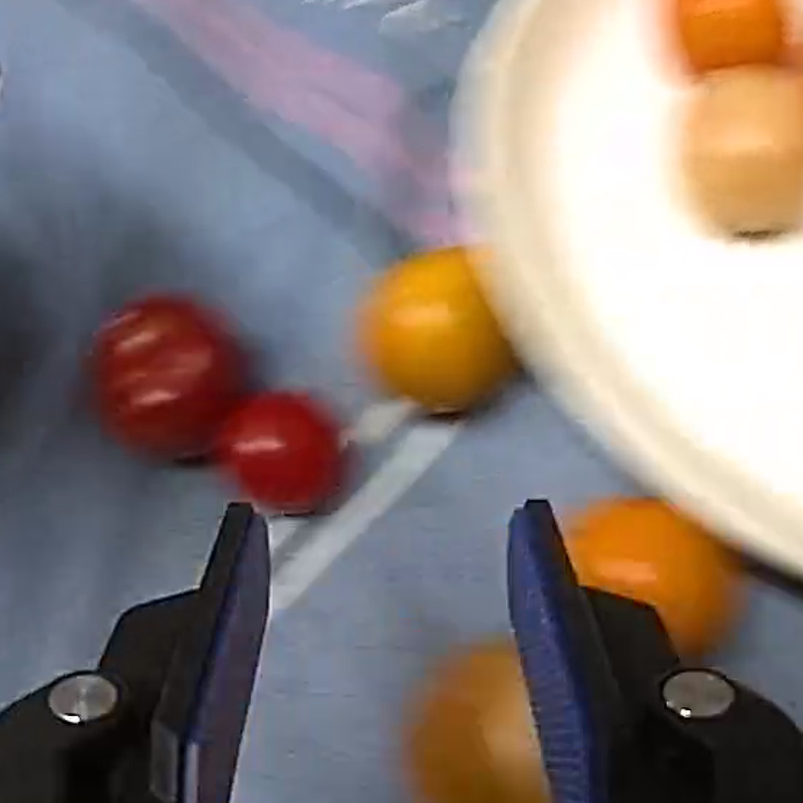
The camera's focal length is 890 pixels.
1. If the camera pans steadily, which direction, left or right, makes the tomato near column 276, row 445 drop out of view soonest?
Right.
2. One statement says the tomato near column 276, row 445 is right of the image centre; another says it is left. Which should be rejected, the first or the second?
The first.
3. Is a small rightward camera yaw a good way to centre the white plate near column 744, row 373?
Yes.
